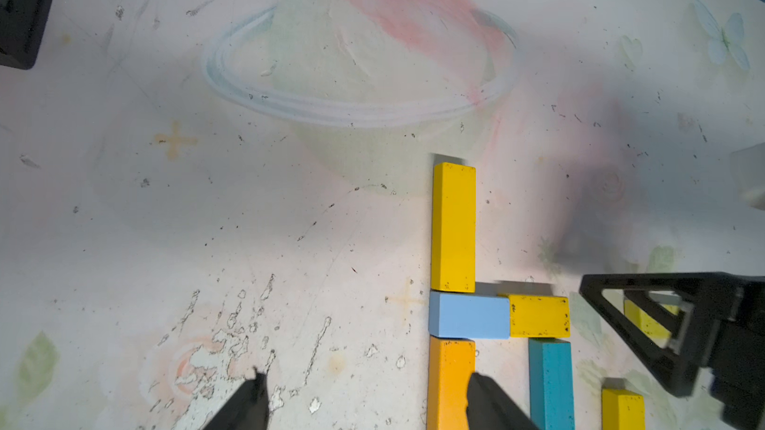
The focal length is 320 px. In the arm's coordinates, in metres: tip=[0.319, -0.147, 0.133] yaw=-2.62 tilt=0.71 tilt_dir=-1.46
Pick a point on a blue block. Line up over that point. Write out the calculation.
Blue block: pixel (463, 315)
Where the gripper would land: (308, 315)
Offset right in the image ~ 0.106 m
Offset up in the image ~ -0.003 m
Image right, in the arm's axes = (cos(yaw), sin(yaw)) = (cos(-2.62), sin(-2.62)) = (-0.867, -0.498)
Image up, in the arm's axes = (-sin(yaw), cos(yaw)) = (0.498, -0.867)
Move = offset right * image right + offset up * image up = 0.106 * (-0.867, -0.498) + (-0.003) * (0.498, -0.867) = (-0.093, -0.050) m
Goal = tip + move = (0.319, -0.147) + (-0.093, -0.050) = (0.226, -0.197) m
Length of the move = sqrt((-0.093)**2 + (-0.050)**2) = 0.106 m
Lined up already (within 0.02 m)? 0.106 >= 0.02, so no
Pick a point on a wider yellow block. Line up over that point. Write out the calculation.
Wider yellow block: pixel (623, 403)
Where the gripper would land: (308, 315)
Offset right in the image ~ 0.256 m
Offset up in the image ~ -0.076 m
Image right, in the arm's axes = (cos(yaw), sin(yaw)) = (cos(-2.62), sin(-2.62)) = (-0.867, -0.498)
Image up, in the arm's axes = (-sin(yaw), cos(yaw)) = (0.498, -0.867)
Move = offset right * image right + offset up * image up = 0.256 * (-0.867, -0.498) + (-0.076) * (0.498, -0.867) = (-0.260, -0.062) m
Goal = tip + move = (0.319, -0.147) + (-0.260, -0.062) = (0.059, -0.209) m
Length of the move = sqrt((-0.260)**2 + (-0.062)**2) = 0.267 m
Lined up already (within 0.02 m)? 0.267 >= 0.02, so no
